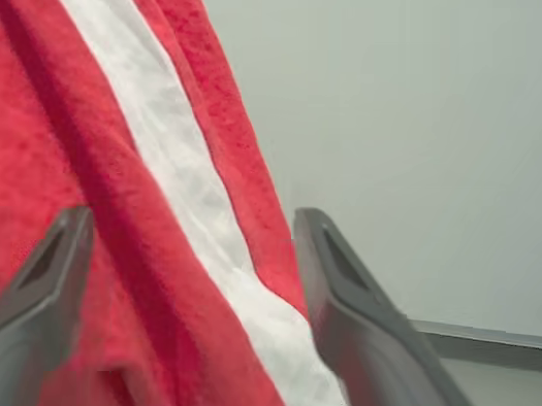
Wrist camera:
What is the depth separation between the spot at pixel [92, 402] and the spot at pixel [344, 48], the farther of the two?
The spot at pixel [344, 48] is 0.472 m farther back.
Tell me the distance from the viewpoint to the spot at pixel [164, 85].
The spot at pixel [164, 85] sits about 0.139 m away.
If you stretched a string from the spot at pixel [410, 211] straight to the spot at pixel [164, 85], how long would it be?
It's about 0.568 m.
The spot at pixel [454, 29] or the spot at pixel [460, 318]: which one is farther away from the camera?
The spot at pixel [460, 318] is further away.
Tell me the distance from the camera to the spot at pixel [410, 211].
About 0.670 m from the camera.
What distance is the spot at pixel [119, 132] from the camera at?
About 0.116 m.
